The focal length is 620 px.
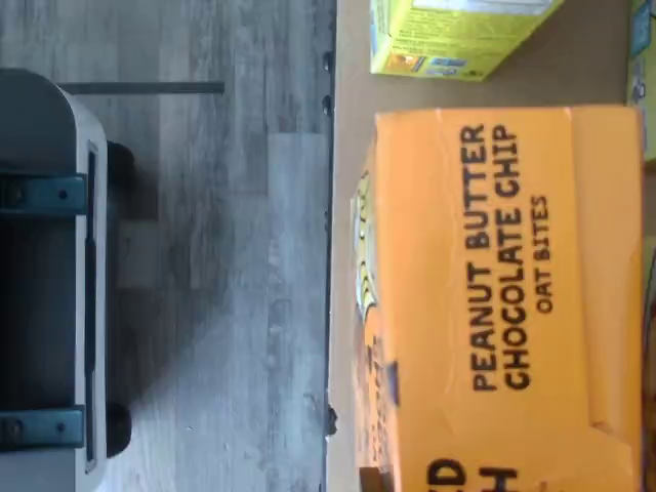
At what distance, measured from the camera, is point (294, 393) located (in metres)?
0.978

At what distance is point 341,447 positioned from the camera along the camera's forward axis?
265mm

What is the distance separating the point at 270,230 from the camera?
0.988 m

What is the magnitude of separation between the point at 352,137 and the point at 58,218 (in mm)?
491

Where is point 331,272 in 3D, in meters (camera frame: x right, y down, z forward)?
(-0.002, 0.007, 0.270)

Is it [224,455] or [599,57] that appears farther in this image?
[224,455]

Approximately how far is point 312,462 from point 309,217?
386 millimetres

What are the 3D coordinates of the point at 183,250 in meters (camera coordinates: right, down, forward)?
(-0.243, -0.010, 0.985)

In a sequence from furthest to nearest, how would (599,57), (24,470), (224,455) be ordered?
(224,455), (24,470), (599,57)

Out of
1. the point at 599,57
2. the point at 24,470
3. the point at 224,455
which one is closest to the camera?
the point at 599,57

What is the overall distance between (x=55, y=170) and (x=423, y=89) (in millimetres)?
511

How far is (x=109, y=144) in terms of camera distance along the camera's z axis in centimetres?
83.9

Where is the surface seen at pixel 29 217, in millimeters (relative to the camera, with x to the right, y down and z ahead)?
(-324, -41, 656)

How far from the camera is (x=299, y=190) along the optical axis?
991 mm

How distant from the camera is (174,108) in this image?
99.2cm

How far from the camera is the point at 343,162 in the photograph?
0.268m

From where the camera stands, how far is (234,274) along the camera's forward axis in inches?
38.75

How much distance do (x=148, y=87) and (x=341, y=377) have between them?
85.1 centimetres

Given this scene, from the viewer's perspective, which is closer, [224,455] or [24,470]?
[24,470]

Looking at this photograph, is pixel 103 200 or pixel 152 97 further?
pixel 152 97

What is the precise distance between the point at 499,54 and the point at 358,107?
6.3cm

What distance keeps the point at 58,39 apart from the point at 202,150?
0.291 meters

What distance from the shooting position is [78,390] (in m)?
0.659
